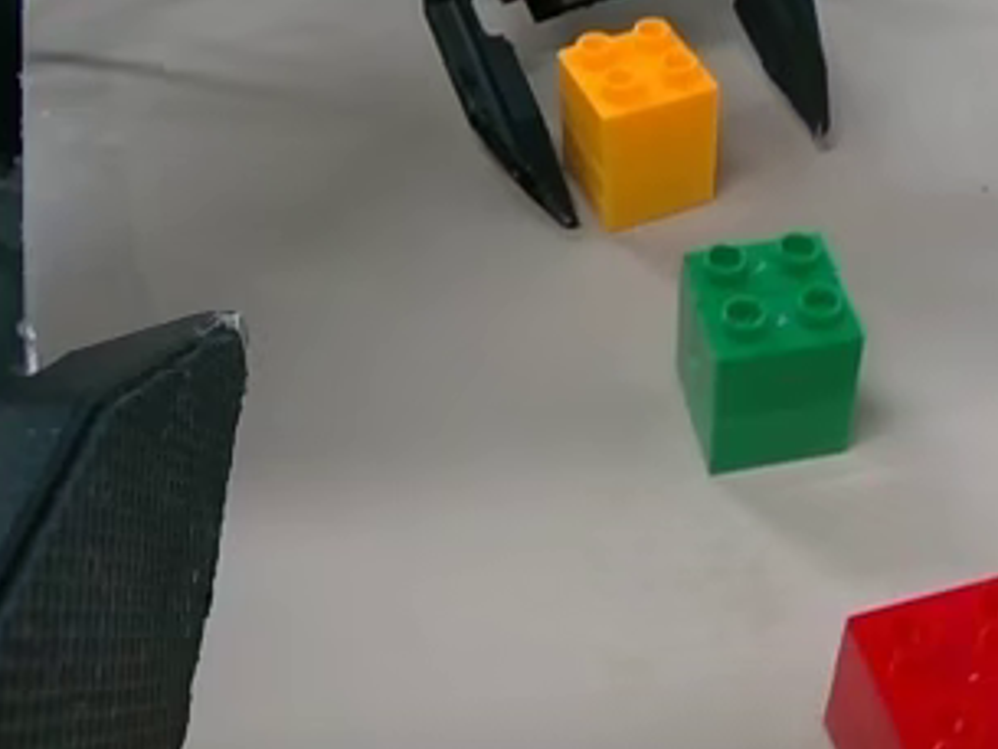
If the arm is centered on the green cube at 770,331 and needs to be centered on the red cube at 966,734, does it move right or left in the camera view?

Right

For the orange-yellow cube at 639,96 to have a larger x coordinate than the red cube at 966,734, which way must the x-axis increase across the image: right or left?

Left

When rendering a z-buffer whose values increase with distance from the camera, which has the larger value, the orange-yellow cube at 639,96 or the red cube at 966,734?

The orange-yellow cube

